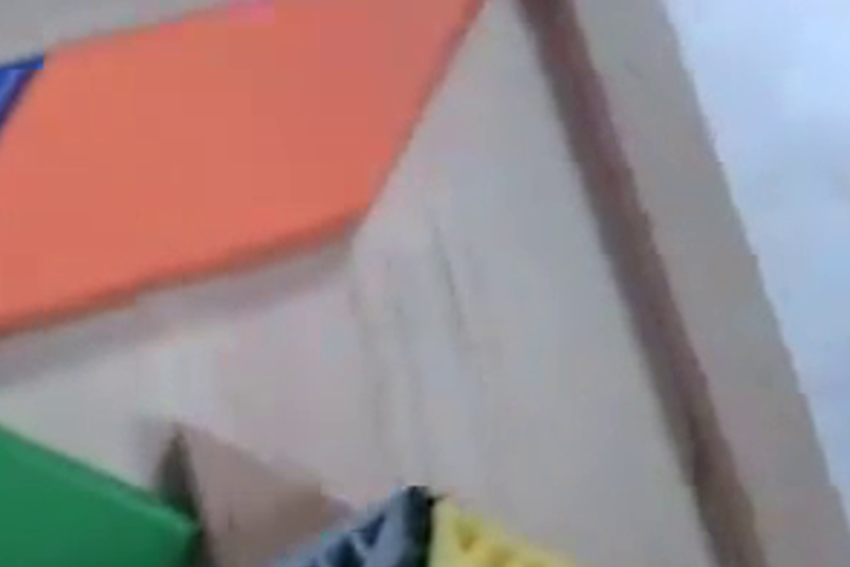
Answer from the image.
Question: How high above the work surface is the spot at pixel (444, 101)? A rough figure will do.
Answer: 0 cm

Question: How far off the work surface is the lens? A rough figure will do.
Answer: 14 cm

